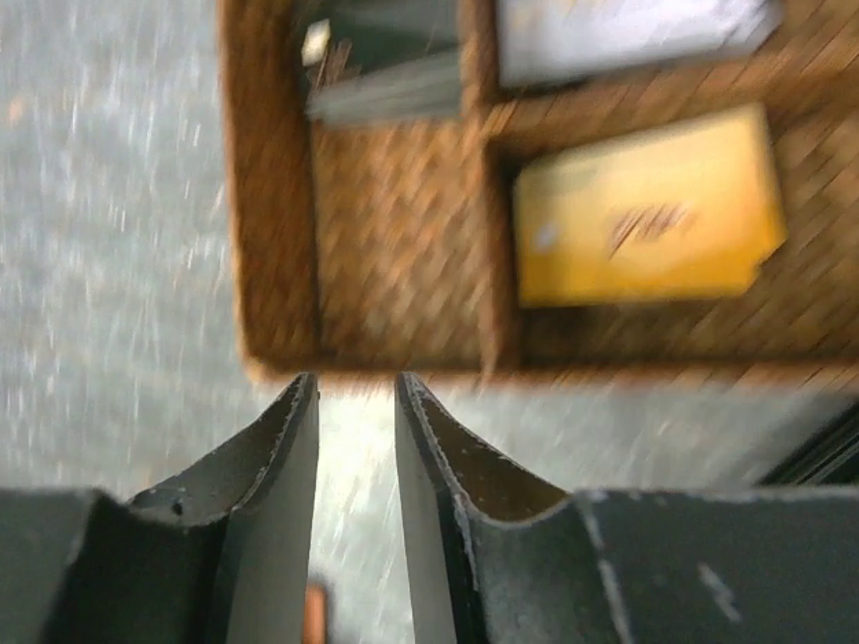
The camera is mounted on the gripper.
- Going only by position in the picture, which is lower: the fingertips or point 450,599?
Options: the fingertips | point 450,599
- point 450,599
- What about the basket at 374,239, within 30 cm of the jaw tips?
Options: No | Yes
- Yes
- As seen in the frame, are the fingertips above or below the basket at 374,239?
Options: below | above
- below
